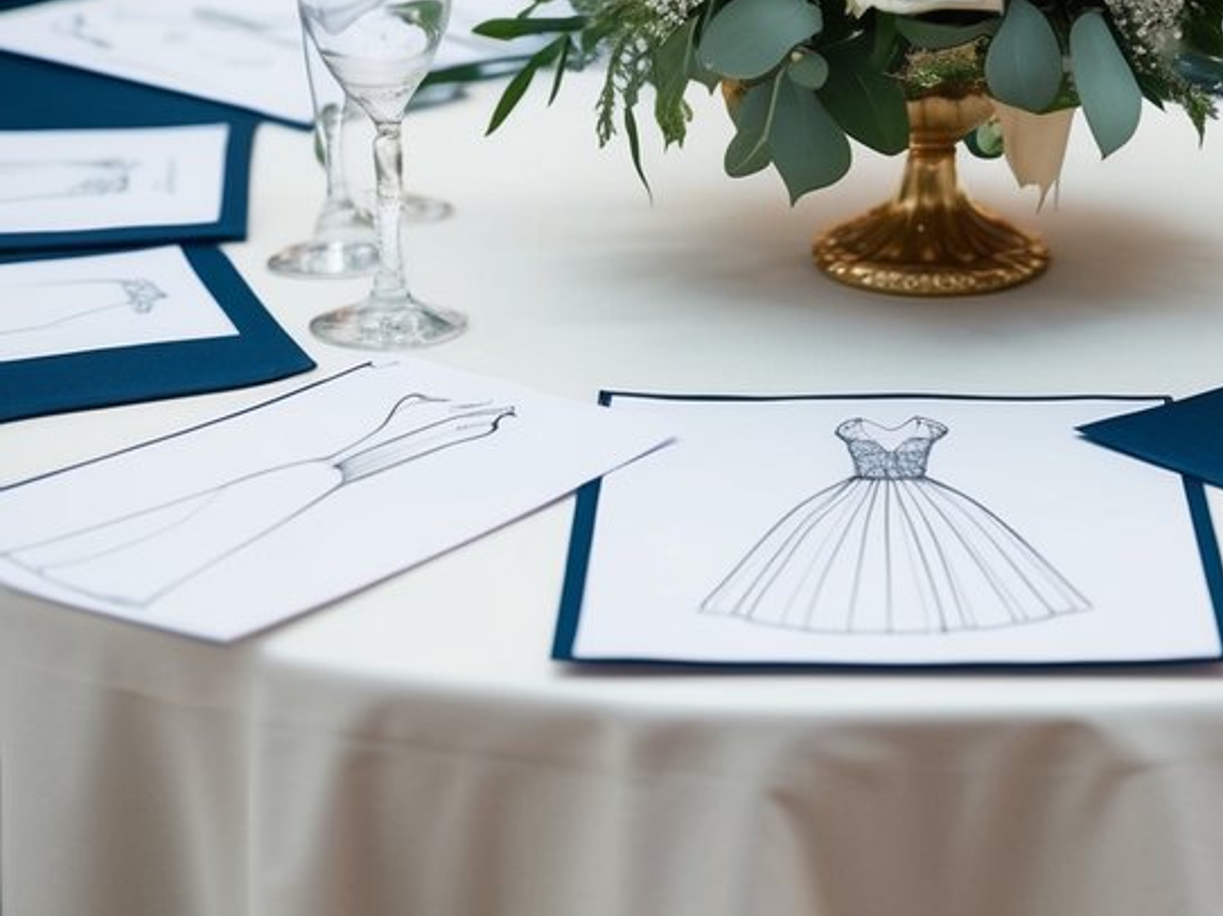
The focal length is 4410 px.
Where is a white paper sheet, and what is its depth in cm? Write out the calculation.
Position in the image: (887, 538)
Edge pixels: (596, 526), (1199, 549)
Size in the image = sqrt((1199 - 596)^2 + (549 - 526)^2) = 603 px
Actual size: about 21.9 cm
Distance from the camera = focal length * actual size / size in the image = 4410 * 21.9 / 603 = 160.2 cm
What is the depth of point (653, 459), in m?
1.679
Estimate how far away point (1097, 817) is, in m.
1.498
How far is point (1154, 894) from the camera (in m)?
1.502
